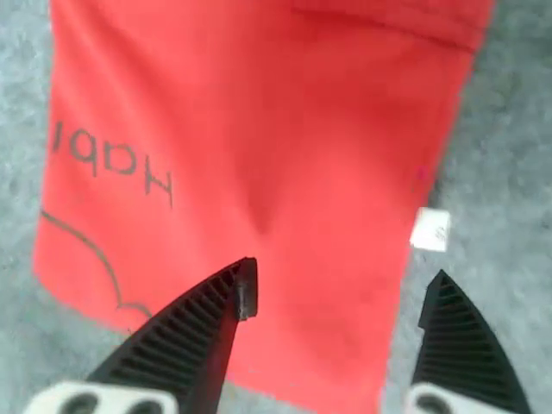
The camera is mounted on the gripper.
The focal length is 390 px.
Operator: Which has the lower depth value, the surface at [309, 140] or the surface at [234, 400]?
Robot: The surface at [309, 140]
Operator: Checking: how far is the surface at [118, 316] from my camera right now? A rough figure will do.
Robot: Roughly 19 cm
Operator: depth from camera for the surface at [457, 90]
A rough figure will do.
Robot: Roughly 14 cm
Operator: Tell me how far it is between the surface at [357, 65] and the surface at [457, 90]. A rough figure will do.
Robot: Roughly 4 cm
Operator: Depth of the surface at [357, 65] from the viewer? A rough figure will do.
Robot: Roughly 14 cm
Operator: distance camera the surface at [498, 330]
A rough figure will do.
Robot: Roughly 16 cm
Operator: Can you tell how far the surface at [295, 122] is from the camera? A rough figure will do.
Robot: Roughly 15 cm
